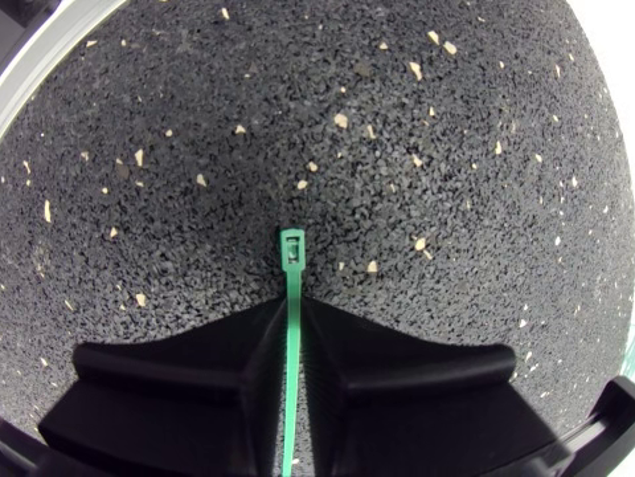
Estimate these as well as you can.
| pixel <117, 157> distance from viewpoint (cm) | 9.4 |
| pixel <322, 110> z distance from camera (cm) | 10.1 |
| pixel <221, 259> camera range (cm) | 10.8 |
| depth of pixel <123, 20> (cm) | 8.0 |
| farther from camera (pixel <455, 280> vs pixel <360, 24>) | pixel <455, 280> |
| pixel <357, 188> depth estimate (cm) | 10.9 |
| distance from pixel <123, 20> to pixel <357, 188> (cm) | 12.1 |
